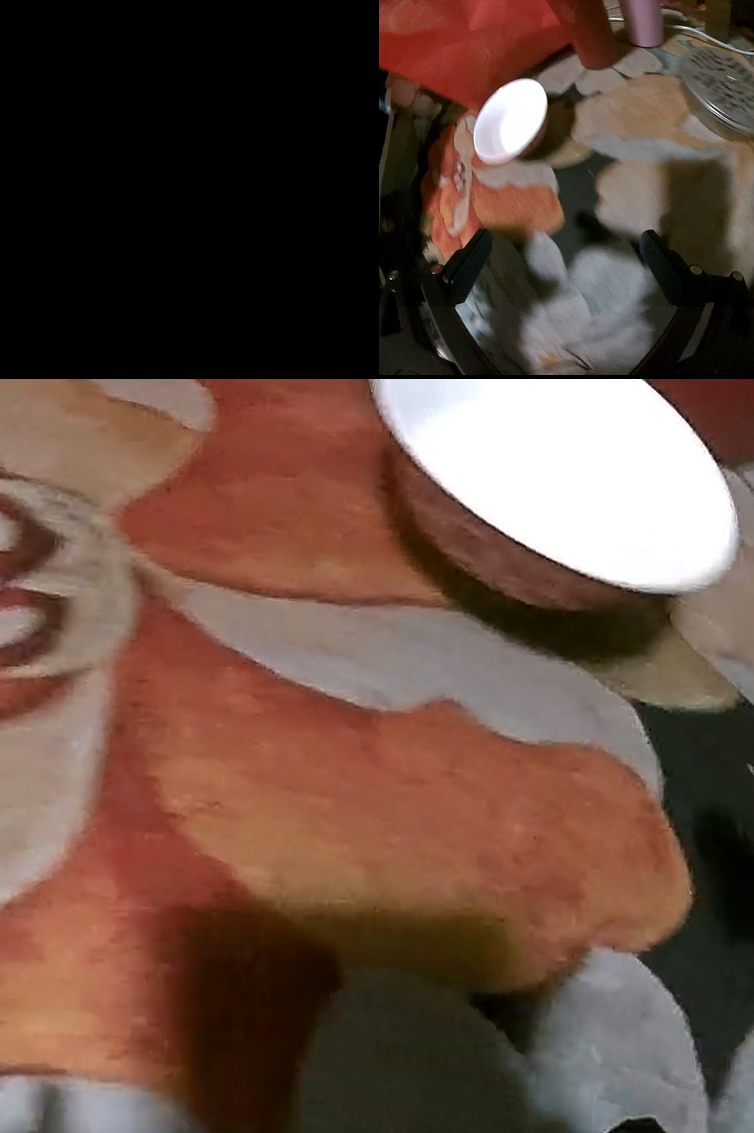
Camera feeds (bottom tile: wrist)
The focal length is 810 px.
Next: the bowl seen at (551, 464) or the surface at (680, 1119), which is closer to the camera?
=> The surface at (680, 1119) is closer to the camera.
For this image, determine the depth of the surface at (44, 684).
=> 0.193 meters or so.
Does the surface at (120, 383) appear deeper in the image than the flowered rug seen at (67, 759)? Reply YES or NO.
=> YES
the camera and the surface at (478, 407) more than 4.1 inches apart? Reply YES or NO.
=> YES
